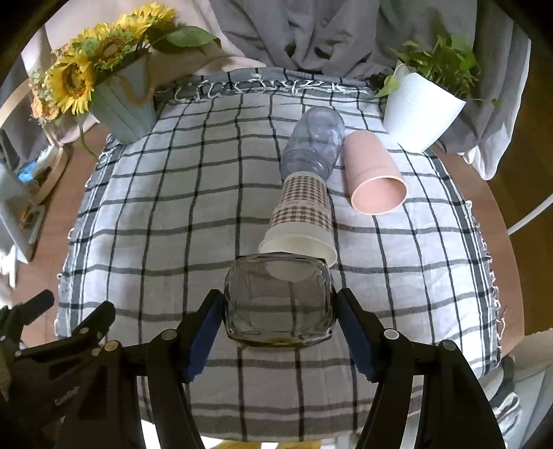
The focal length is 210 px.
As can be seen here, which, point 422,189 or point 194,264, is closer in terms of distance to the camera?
point 194,264

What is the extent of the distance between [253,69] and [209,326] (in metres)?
0.493

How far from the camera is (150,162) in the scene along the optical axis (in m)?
0.294

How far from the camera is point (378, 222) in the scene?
0.260m

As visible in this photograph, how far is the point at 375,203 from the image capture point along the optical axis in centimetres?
25.8

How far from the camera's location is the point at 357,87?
37.5 centimetres

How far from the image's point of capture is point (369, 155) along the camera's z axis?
0.228 m

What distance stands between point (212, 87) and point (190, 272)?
0.391 m

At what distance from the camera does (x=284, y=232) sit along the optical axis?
17.8 cm

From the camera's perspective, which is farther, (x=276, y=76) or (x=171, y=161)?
(x=276, y=76)

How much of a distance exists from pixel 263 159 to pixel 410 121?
0.266 metres

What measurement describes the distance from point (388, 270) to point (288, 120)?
293mm

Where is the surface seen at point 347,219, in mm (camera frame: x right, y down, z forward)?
(87, -23, 260)

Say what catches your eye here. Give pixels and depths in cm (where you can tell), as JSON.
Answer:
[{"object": "pink cup", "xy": [374, 176], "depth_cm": 20.6}, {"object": "bluish clear cup", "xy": [314, 141]}, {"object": "green plant", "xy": [418, 107], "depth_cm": 24.3}, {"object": "clear square glass cup", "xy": [278, 304]}, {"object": "houndstooth paper cup", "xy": [300, 215], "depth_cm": 18.6}, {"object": "checked cloth", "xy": [137, 224], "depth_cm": 24.6}]

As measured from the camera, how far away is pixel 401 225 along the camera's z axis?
0.259m

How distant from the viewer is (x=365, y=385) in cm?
17.7

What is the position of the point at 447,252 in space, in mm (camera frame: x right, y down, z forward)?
(251, 23, 244)

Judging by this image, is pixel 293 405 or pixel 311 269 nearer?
pixel 311 269
